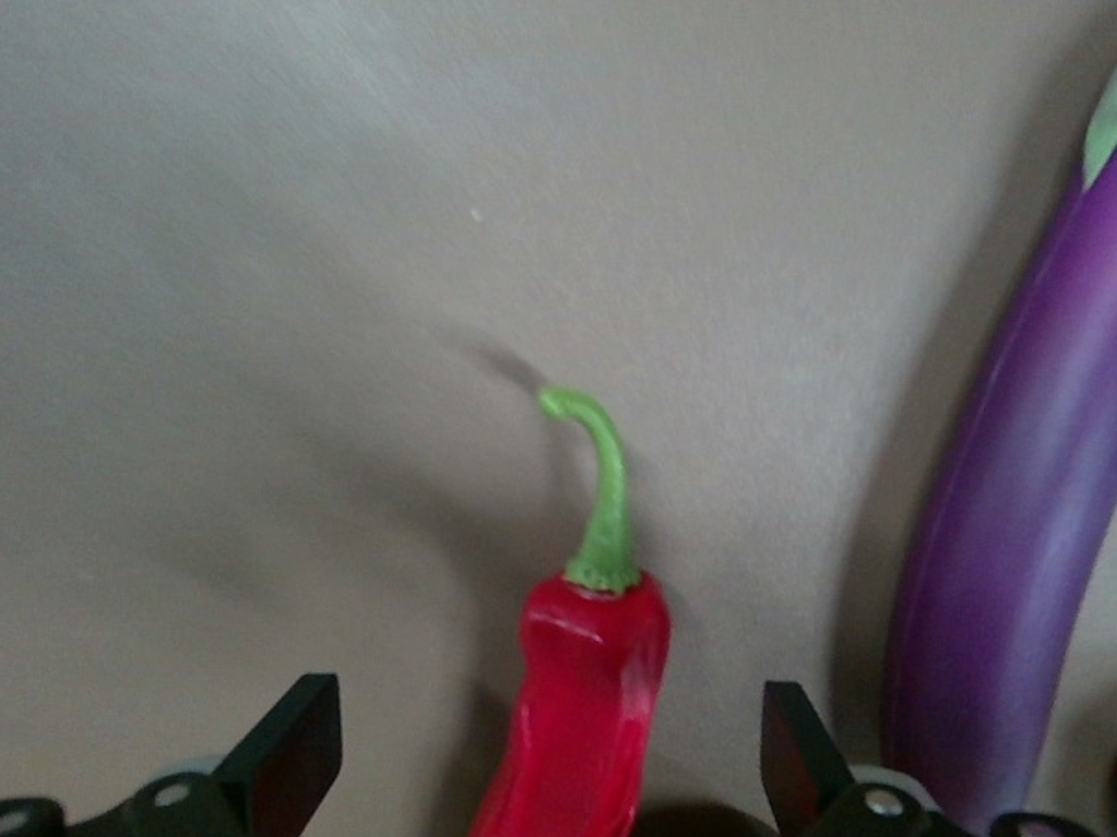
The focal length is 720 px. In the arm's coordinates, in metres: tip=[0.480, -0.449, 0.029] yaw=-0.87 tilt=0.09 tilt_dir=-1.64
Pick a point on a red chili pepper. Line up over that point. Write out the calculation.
Red chili pepper: pixel (557, 812)
Where the gripper would land: (552, 722)
Error right in the picture ≈ 0.000 m
Error up in the picture ≈ -0.016 m
Picture right, in the arm's axes = (cos(yaw), sin(yaw)) = (cos(-0.87), sin(-0.87)) = (0.645, -0.764)
Picture up, in the arm's axes = (-sin(yaw), cos(yaw)) = (0.764, 0.645)
Move = error right × picture right + error up × picture up = 0.000 × (0.645, -0.764) + (-0.016) × (0.764, 0.645) = (-0.012, -0.010) m
Target = tip + move = (0.480, -0.449) + (-0.012, -0.010) = (0.468, -0.459) m
Length of the move = √((-0.012)² + (-0.010)²) = 0.016 m
Already lined up (within 0.02 m)? 0.016 < 0.02, so yes
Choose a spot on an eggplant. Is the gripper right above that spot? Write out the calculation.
Eggplant: pixel (1055, 420)
Where the gripper would land: (552, 722)
Error right in the picture ≈ 0.116 m
Error up in the picture ≈ 0.067 m
Picture right, in the arm's axes = (cos(yaw), sin(yaw)) = (cos(-0.87), sin(-0.87)) = (0.645, -0.764)
Picture up, in the arm's axes = (-sin(yaw), cos(yaw)) = (0.764, 0.645)
Move = error right × picture right + error up × picture up = 0.116 × (0.645, -0.764) + 0.067 × (0.764, 0.645) = (0.126, -0.045) m
Target = tip + move = (0.480, -0.449) + (0.126, -0.045) = (0.606, -0.494) m
Length of the move = √(0.126² + (-0.045)²) = 0.134 m
Lined up (within 0.02 m)? 0.134 ≥ 0.02, so no
